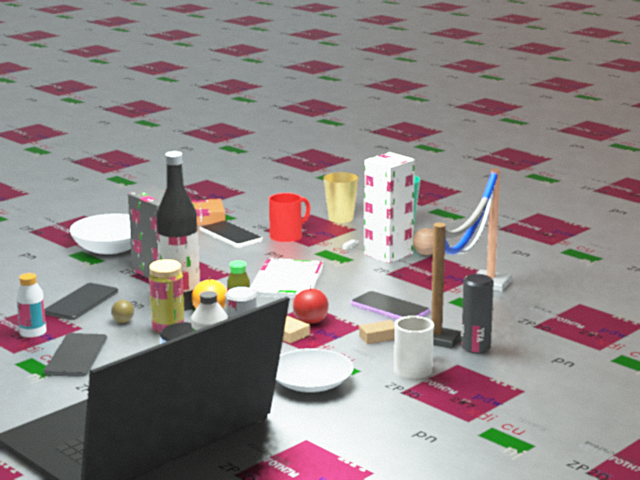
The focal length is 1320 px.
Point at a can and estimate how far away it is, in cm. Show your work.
Position in the image: (477, 313)
Edge pixels: (476, 352), (478, 274)
Span in pixels = √((478 − 476)² + (352 − 274)²) = 78 px
Real span ≈ 13.9 cm
Distance = focal length × real span / span in pixels = 1320 × 13.9 / 78 = 235.2 cm
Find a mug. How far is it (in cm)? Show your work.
Position in the image: (413, 347)
Edge pixels: (413, 378), (414, 316)
Span in pixels = √((414 − 413)² + (378 − 316)²) = 62 px
Real span ≈ 10.8 cm
Distance = focal length × real span / span in pixels = 1320 × 10.8 / 62 = 229.9 cm
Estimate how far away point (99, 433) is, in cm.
183.6
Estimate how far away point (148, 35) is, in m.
4.87
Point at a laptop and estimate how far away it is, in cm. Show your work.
Position in the image: (161, 402)
Edge pixels: (20, 459), (279, 360)
Span in pixels = √((279 − 20)² + (459 − 360)²) = 277 px
Real span ≈ 41.8 cm
Distance = focal length × real span / span in pixels = 1320 × 41.8 / 277 = 199.2 cm
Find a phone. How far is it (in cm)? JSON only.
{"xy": [76, 355], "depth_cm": 231.4}
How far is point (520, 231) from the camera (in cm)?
290.7
